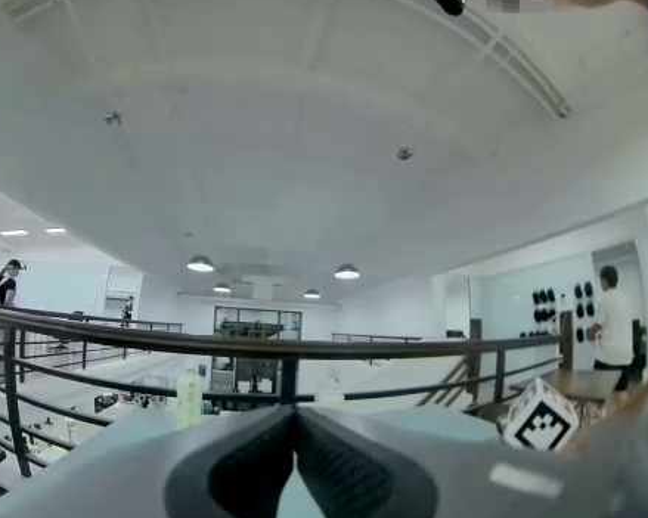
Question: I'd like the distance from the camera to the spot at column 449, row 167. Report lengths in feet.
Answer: Around 11.4 ft

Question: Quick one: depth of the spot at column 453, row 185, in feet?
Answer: Around 12.5 ft

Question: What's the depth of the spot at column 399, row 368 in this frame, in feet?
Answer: Around 9.2 ft

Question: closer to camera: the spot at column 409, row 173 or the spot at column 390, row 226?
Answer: The spot at column 409, row 173

